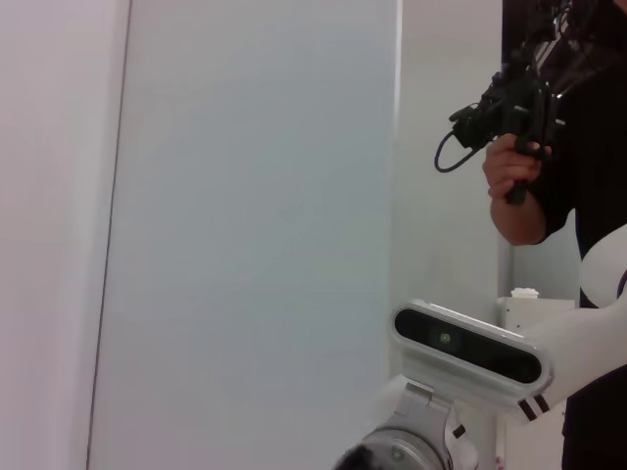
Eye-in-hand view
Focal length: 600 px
**Question:** Depth reading at the point at (21, 256)? Reply in plain English.
**Answer:** From where the picture was taken, the point at (21, 256) is about 64 cm away.

**Question:** Depth reading at the point at (218, 89)? Reply in plain English.
**Answer:** From where the picture was taken, the point at (218, 89) is about 83 cm away.

**Question:** Depth reading at the point at (21, 329)? Reply in plain English.
**Answer:** From where the picture was taken, the point at (21, 329) is about 65 cm away.

**Question:** Depth reading at the point at (383, 119)? Reply in plain English.
**Answer:** From where the picture was taken, the point at (383, 119) is about 79 cm away.

**Question:** Depth reading at the point at (153, 282)? Reply in plain English.
**Answer:** From where the picture was taken, the point at (153, 282) is about 82 cm away.

**Question:** Depth reading at the point at (455, 220)? Reply in plain English.
**Answer:** From where the picture was taken, the point at (455, 220) is about 174 cm away.

**Question:** Determine whether the point at (157, 333) is located at a distance greater than 100 cm from the camera. (Y/N)
**Answer:** N

